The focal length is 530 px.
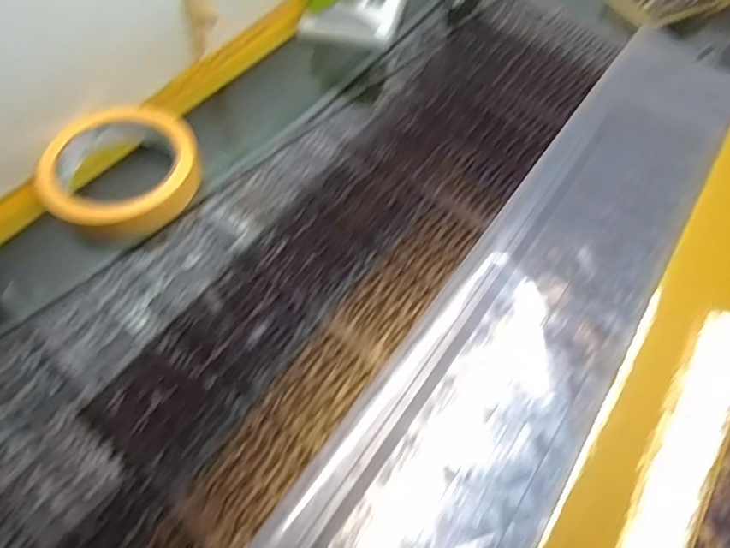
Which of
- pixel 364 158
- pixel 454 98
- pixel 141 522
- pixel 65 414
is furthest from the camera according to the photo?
pixel 454 98

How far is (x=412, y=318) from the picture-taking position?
31.3 cm

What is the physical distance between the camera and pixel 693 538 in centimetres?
25.5

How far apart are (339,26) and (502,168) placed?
0.19m

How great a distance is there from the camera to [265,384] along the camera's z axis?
11.38 inches

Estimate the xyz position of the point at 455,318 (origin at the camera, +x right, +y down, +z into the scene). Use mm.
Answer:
(52, 25, 308)

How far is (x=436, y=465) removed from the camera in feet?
0.88

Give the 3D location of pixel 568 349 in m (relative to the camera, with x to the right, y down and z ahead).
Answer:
(0.115, 0.043, 0.301)

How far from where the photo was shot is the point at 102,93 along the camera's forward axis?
15.24 inches

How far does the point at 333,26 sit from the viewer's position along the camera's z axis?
44.7 cm

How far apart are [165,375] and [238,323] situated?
48 millimetres

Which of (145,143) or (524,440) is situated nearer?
(524,440)

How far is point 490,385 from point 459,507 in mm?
65

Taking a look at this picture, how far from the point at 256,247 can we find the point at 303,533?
0.561 feet

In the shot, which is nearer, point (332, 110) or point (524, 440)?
point (524, 440)

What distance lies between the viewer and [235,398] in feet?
0.93

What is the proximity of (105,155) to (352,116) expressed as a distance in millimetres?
178

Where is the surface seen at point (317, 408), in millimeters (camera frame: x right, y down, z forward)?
(-25, 71, 282)

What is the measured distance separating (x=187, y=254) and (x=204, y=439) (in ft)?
0.39

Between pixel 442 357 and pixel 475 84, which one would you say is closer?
pixel 442 357

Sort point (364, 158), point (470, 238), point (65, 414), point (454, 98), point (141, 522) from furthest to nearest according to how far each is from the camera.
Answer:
point (454, 98) > point (364, 158) > point (470, 238) > point (65, 414) > point (141, 522)

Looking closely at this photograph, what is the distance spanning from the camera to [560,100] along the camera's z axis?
41.9cm

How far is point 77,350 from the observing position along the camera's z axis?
300mm
